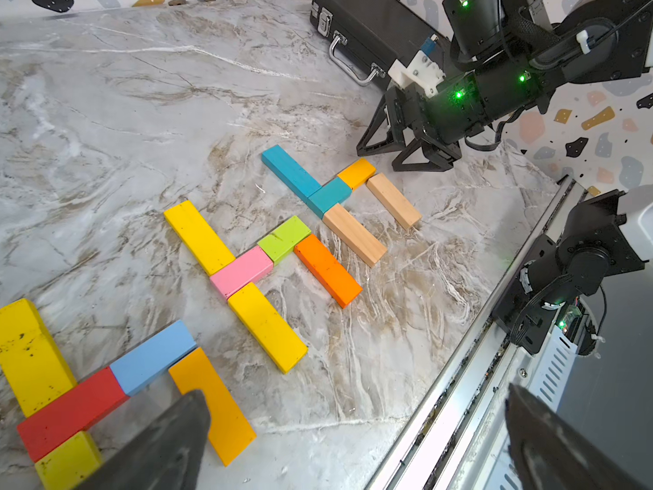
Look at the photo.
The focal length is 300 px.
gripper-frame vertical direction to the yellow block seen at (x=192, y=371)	Down.
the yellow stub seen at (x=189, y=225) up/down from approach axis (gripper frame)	0.053 m down.
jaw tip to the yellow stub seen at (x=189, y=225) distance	0.300 m.
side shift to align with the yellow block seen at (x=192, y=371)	0.143 m to the left.
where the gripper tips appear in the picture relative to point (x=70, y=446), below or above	Above.
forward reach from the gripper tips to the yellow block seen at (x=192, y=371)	0.121 m.
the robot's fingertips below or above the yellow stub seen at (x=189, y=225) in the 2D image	Below.
